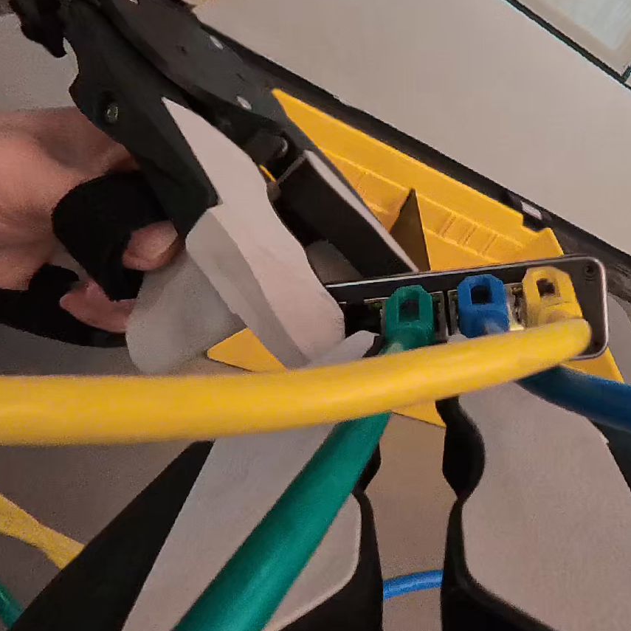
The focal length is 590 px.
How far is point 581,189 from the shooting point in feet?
10.08

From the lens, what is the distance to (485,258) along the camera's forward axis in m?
0.57

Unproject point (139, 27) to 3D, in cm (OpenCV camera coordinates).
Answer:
(-4.5, -7.9, 18.7)

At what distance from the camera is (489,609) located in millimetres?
64

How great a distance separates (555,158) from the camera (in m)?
2.98

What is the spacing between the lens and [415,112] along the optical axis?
113.45 inches

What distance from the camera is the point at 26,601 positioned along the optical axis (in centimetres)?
26.0

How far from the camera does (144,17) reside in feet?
0.64

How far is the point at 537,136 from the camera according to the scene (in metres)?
2.92

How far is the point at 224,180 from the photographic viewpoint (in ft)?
0.54
